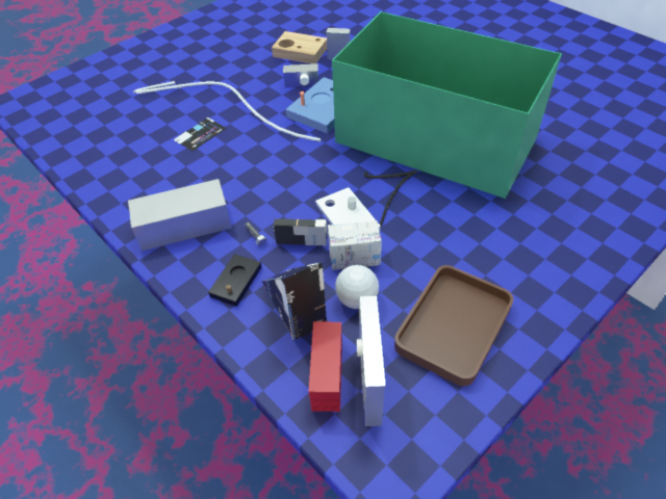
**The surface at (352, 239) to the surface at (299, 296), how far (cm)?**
About 14.6 cm

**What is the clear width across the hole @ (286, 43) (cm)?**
About 3.5 cm

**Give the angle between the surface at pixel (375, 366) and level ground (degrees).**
About 0 degrees

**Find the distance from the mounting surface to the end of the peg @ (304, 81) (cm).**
About 1.2 cm

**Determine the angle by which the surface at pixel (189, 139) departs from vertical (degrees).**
About 90 degrees

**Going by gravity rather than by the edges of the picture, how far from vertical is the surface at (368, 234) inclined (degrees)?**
About 90 degrees

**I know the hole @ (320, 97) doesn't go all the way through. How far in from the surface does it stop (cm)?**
About 0.4 cm

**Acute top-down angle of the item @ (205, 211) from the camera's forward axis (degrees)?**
About 75 degrees

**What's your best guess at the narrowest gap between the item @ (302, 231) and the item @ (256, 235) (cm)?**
About 1.4 cm

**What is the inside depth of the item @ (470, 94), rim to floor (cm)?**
About 16.5 cm

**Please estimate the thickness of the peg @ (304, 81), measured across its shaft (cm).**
About 1.8 cm

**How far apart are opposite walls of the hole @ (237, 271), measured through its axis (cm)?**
About 2.3 cm

